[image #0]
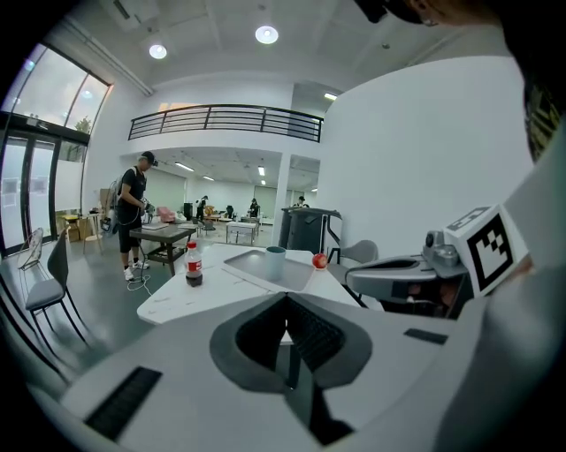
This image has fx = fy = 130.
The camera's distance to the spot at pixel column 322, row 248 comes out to 169 centimeters.
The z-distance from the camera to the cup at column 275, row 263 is 48 centimeters.
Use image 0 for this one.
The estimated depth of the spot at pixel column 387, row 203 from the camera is 118 centimeters.
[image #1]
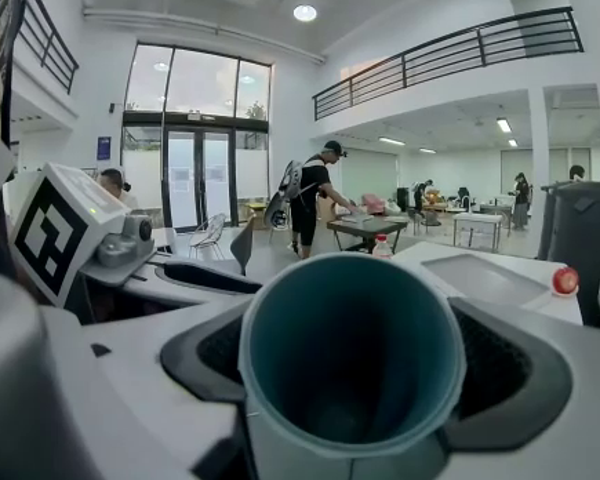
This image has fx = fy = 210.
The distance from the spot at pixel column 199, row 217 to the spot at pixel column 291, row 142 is 305 centimeters.
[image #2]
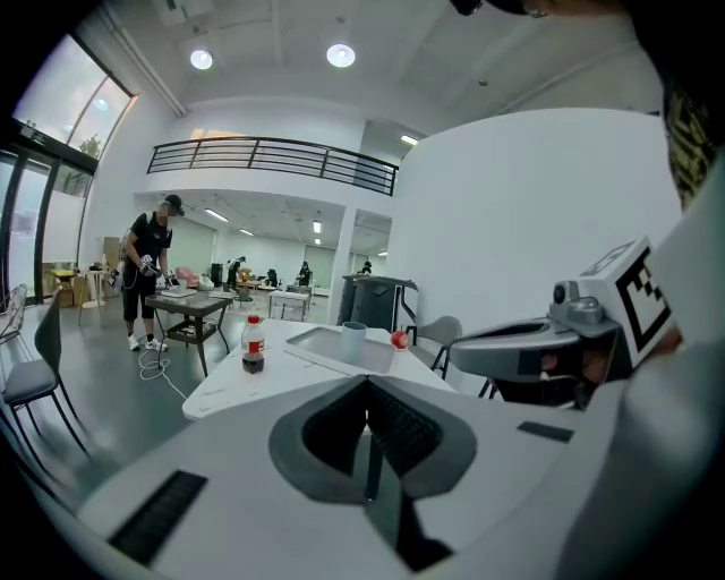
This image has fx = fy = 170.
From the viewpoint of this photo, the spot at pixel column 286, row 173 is 274 centimeters away.
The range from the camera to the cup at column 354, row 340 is 51 centimeters.
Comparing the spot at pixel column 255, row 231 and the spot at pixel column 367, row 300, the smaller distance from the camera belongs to the spot at pixel column 367, row 300.
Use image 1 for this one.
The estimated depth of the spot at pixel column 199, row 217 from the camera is 504 centimeters.
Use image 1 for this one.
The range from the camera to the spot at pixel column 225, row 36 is 377 centimeters.
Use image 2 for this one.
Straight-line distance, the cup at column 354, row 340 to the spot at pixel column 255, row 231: 636 centimeters.
